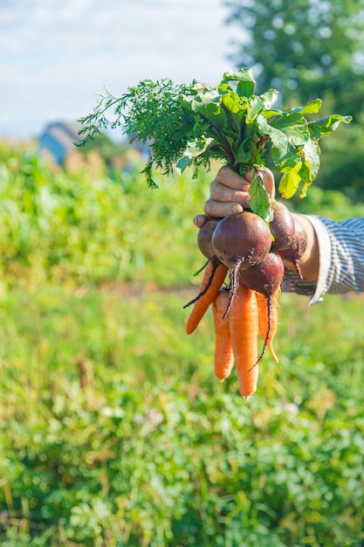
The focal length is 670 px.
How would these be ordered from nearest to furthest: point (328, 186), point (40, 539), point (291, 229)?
point (291, 229), point (40, 539), point (328, 186)

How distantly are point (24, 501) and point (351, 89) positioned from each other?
27.6 m

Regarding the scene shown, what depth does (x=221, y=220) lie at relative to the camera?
181cm

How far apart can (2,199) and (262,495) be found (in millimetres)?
5494

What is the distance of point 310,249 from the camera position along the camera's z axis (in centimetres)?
226

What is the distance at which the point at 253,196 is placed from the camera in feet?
5.75

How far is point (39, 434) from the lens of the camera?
341cm

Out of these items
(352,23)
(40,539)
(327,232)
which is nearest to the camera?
(327,232)

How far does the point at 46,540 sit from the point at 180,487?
2.16 ft

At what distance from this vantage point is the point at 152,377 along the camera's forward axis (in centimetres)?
425

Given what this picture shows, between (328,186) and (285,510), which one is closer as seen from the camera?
(285,510)

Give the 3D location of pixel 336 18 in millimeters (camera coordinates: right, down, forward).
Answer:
(6953, -11450, 30281)

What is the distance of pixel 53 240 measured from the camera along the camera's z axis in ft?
26.6

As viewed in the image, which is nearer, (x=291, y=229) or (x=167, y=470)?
(x=291, y=229)

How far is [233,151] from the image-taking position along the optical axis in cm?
181

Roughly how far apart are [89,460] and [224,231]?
187 cm

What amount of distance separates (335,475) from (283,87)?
2679cm

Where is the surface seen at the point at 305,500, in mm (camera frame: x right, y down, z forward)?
(544, 1002, 2977)

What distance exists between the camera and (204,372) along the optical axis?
13.3 ft

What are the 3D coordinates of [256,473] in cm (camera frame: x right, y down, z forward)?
(34, 91, 308)

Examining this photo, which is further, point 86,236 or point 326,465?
point 86,236

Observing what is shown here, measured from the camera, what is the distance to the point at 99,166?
32.8 feet

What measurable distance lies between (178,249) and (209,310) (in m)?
4.55
